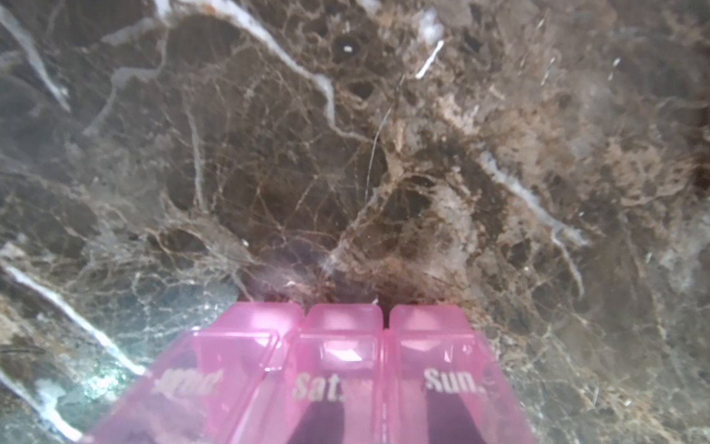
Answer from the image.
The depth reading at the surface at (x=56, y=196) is 4.5 in.
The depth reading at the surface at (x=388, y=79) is 3.7 in.
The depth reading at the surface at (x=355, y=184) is 4.1 in.
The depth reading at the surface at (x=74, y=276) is 4.8 in.
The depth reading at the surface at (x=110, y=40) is 4.0 in.
